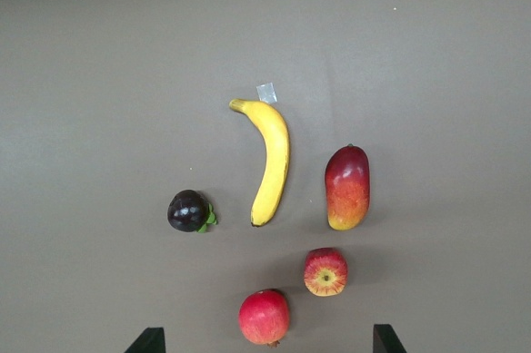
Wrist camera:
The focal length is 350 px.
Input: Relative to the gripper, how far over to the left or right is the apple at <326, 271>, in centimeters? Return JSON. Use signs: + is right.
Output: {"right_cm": 5.6}
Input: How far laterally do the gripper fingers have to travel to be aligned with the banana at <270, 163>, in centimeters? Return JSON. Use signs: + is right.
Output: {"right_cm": -2.4}
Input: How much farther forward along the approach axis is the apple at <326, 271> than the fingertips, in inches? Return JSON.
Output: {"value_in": 12.9}
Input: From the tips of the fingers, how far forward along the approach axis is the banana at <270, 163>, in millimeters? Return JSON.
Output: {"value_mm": 347}
